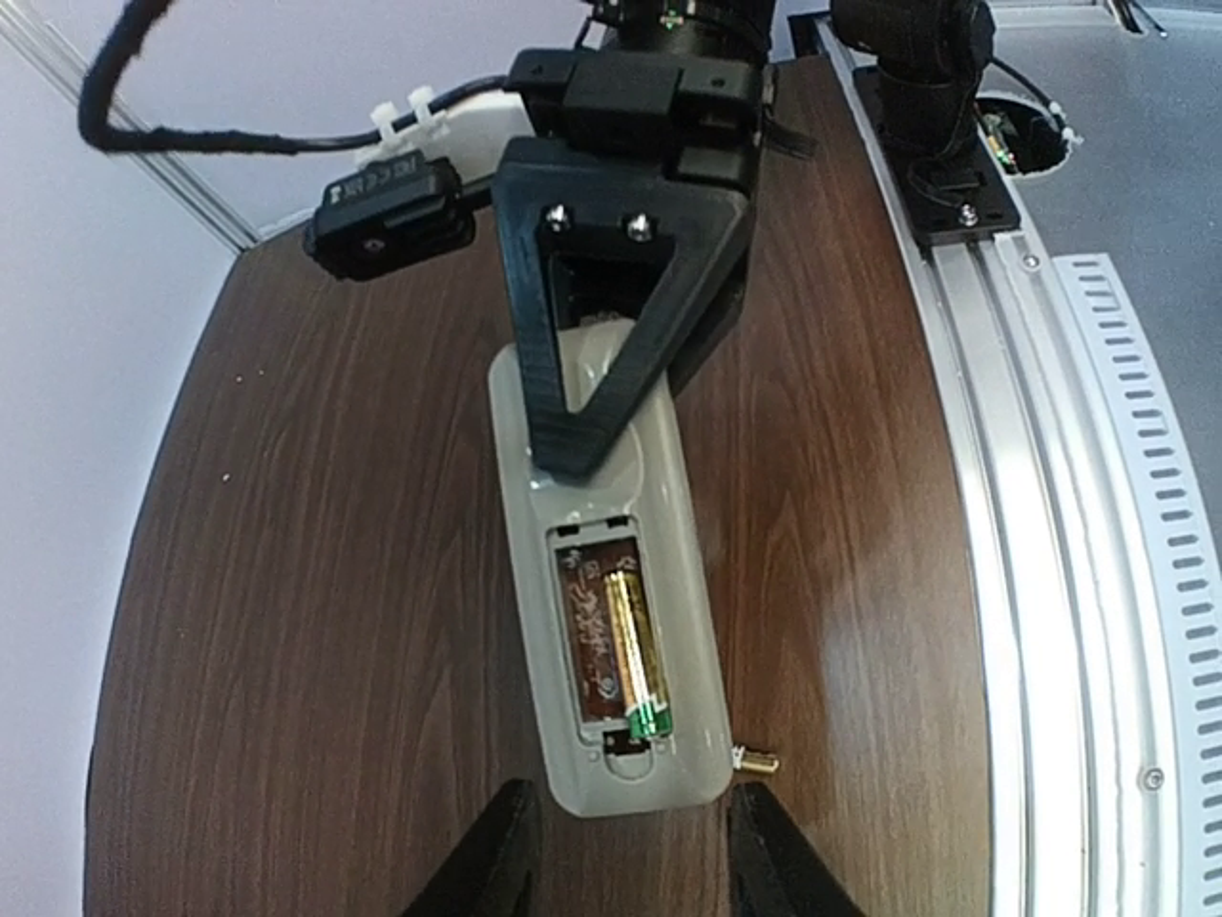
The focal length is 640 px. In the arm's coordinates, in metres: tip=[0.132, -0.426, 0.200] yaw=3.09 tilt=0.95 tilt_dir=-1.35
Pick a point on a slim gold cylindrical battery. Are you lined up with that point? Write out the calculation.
Slim gold cylindrical battery: at (646, 698)
Spot straight below the gripper: (721, 799)
Gap right in the picture: about -0.015 m
Gap up in the picture: about 0.025 m
Picture right, in the arm's axes = (cos(yaw), sin(yaw)) = (cos(3.09), sin(3.09)) = (-0.999, 0.052)
Picture up, in the arm's axes = (-sin(yaw), cos(yaw)) = (-0.052, -0.999)
Move = gap right * picture right + gap up * picture up = -0.015 * (-0.999, 0.052) + 0.025 * (-0.052, -0.999) = (0.014, -0.026) m
Target = tip + move = (0.132, -0.426) + (0.014, -0.026) = (0.146, -0.452) m
Length of the move = sqrt(0.014^2 + (-0.026)^2) = 0.030 m
Lined up (within 0.02 m)? 0.030 >= 0.02, so no
